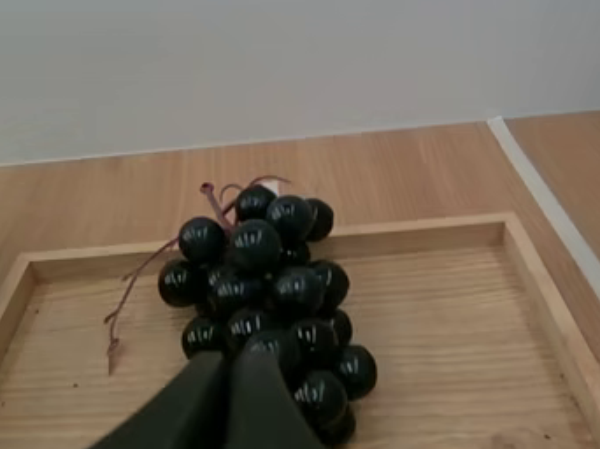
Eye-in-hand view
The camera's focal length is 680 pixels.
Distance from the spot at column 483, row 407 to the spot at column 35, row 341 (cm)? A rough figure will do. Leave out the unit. 21
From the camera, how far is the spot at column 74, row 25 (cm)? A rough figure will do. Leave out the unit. 44
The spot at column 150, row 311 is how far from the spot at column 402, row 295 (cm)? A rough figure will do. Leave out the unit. 12
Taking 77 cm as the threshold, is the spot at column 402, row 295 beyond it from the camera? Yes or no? no
